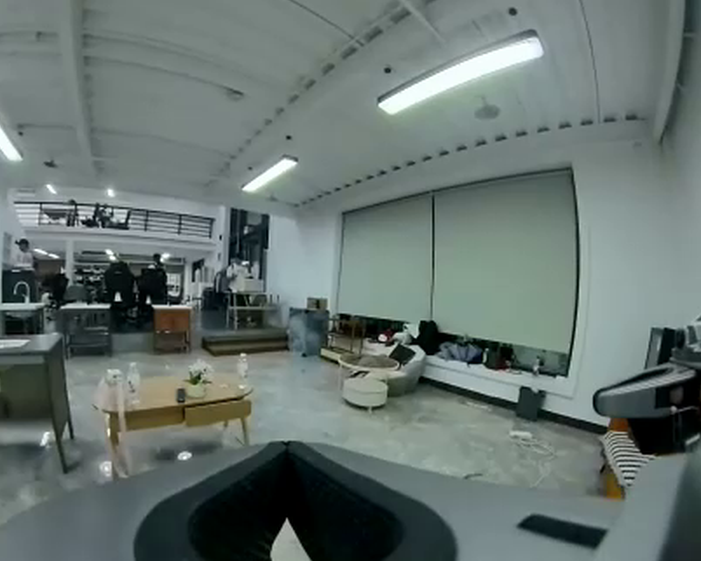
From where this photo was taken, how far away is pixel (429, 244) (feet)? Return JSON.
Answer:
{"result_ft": 12.4}
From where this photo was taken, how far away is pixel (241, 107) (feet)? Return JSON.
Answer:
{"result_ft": 7.3}
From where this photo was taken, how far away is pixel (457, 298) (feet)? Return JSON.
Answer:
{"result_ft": 11.4}
